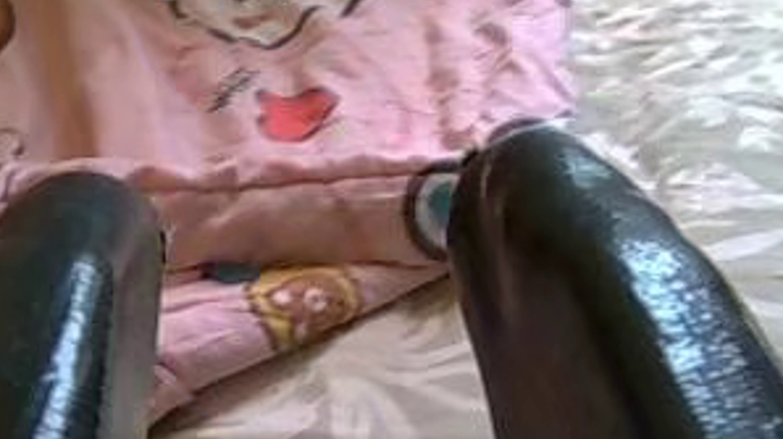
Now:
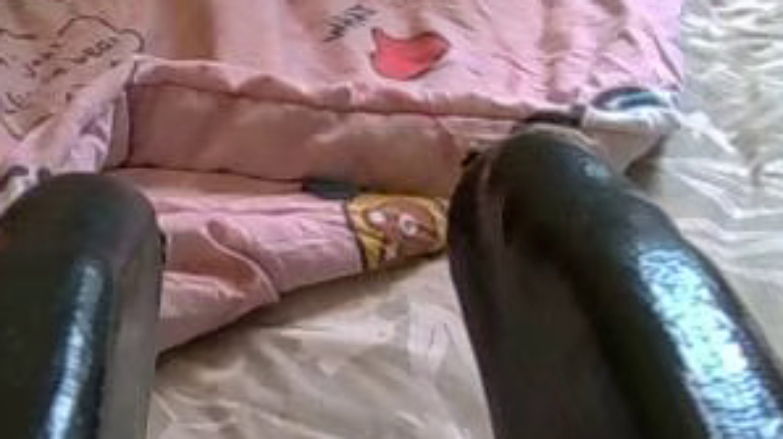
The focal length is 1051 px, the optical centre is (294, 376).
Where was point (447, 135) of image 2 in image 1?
[343, 200]
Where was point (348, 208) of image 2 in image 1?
[250, 292]
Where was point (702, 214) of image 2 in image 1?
hidden
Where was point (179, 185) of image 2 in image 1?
hidden
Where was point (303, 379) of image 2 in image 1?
out of view
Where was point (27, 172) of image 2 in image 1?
out of view
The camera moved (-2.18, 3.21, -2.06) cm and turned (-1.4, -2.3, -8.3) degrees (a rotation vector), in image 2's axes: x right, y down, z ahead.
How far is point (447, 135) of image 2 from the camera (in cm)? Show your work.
Match in image 1: (343, 200)
Lens distortion: small
Without the rotation = (343, 200) rotated by (1.4, 2.3, 8.3) degrees = (413, 185)
Disparity in y = 185 - 135 = 50 px
Pixels from centre = 185 - 376 = -191 px
Depth = (focal length × move down - pixels from centre × move ahead) / disparity = (1051 × 3.21 - (-191) × (-2.06)) / 50 = (3373.71 - 393.46) / 50 = 2980.25 / 50 = 59.6 cm
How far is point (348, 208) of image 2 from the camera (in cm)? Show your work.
Match in image 1: (250, 292)
Lens distortion: small
Without the rotation = (250, 292) rotated by (1.4, 2.3, 8.3) degrees = (306, 264)
Disparity in y = 264 - 208 = 56 px
Pixels from centre = 264 - 376 = -112 px
Depth = (focal length × move down - pixels from centre × move ahead) / disparity = (1051 × 3.21 - (-112) × (-2.06)) / 56 = (3373.71 - 230.72) / 56 = 3142.99 / 56 = 56.1 cm
